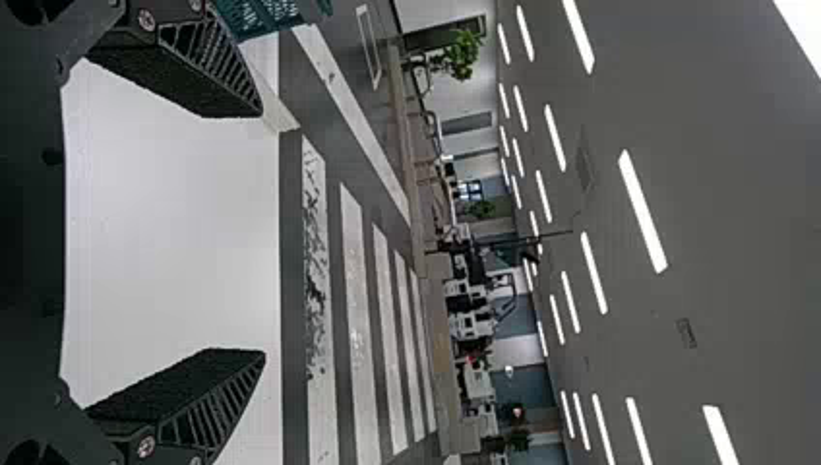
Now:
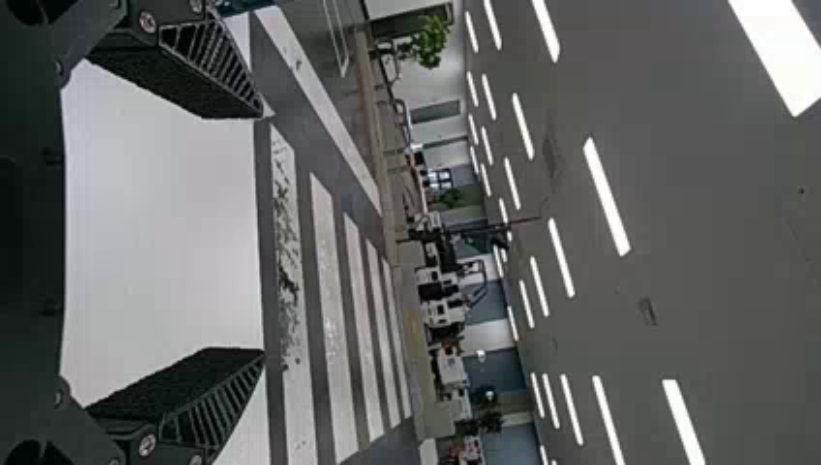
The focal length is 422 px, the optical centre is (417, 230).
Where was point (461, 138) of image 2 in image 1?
[492, 150]
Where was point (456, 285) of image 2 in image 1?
[484, 298]
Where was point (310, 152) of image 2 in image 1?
[341, 163]
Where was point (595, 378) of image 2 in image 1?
[629, 400]
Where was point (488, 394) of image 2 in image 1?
[516, 411]
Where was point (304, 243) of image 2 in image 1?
[332, 252]
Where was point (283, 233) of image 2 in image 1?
[312, 242]
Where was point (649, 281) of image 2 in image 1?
[688, 301]
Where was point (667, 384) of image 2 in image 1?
[708, 411]
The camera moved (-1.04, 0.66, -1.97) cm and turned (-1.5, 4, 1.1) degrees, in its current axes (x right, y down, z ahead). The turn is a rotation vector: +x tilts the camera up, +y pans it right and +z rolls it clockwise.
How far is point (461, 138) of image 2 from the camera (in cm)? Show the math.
Same point in image 1: (492, 150)
Lens distortion: small
Corrected for the turn = (492, 150) rotated by (1.5, -4, -1.1) degrees = (461, 138)
Disparity in x = 461 - 461 = 0 px, too small to triangulate
Estimated depth ≈ 1225.8 cm
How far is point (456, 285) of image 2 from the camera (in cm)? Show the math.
Same point in image 1: (484, 298)
Lens distortion: small
Corrected for the turn = (484, 298) rotated by (1.5, -4, -1.1) degrees = (455, 285)
Disparity in x = 455 - 456 = -1 px, too small to triangulate
Estimated depth ≈ 1000.8 cm
